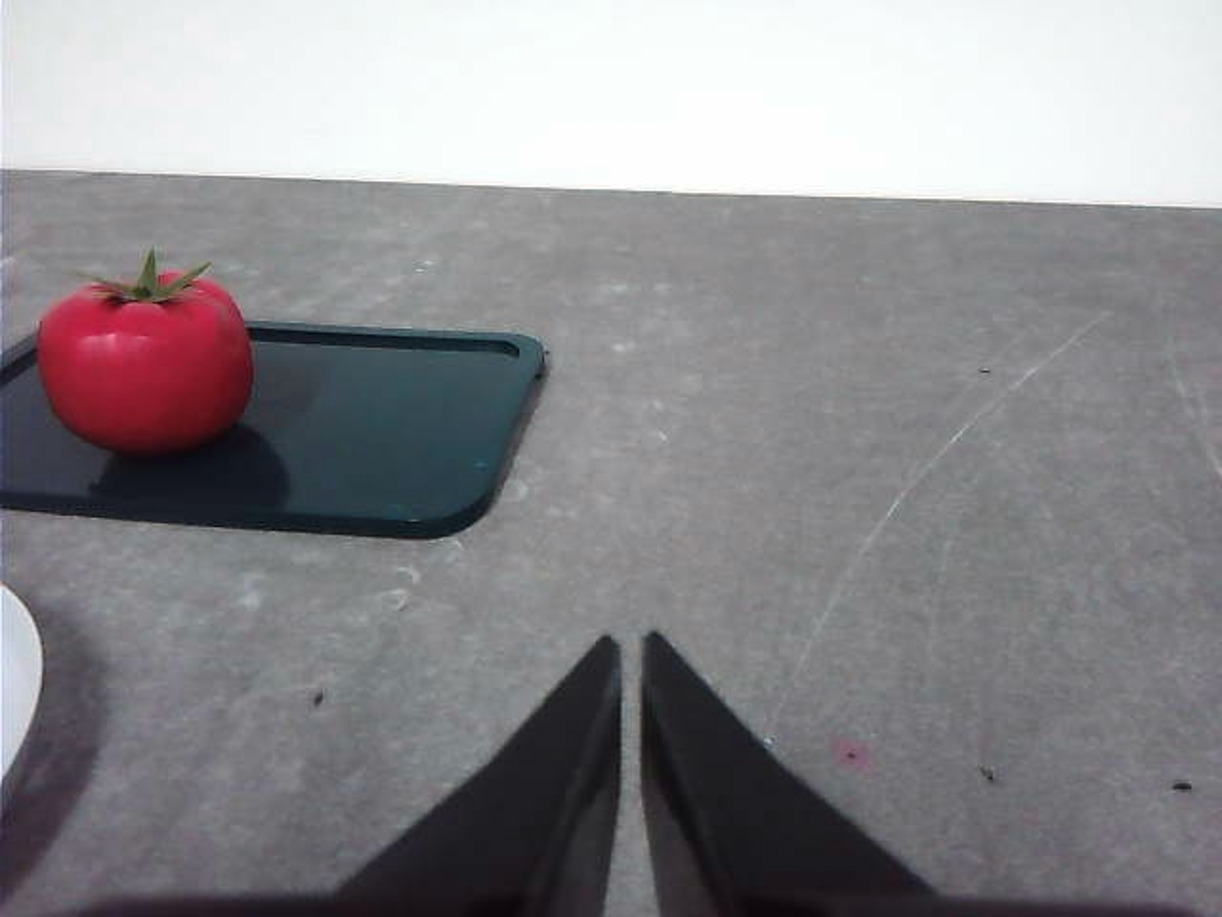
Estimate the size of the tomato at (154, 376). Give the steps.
Actual size ~ 7.3 cm
Edge pixels: (106, 281), (190, 448)
Size in the image = sqrt((190 - 106)**2 + (448 - 281)**2) = 187 px
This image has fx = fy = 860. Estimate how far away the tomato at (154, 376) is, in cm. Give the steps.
Depth = focal length * actual size / size in the image = 860 * 7.3 / 187 = 33.6 cm
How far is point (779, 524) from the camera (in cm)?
33.0
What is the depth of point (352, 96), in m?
0.661
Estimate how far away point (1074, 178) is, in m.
0.642
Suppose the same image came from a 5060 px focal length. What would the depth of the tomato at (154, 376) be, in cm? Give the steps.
Depth = focal length * actual size / size in the image = 5060 * 7.3 / 187 = 197.5 cm
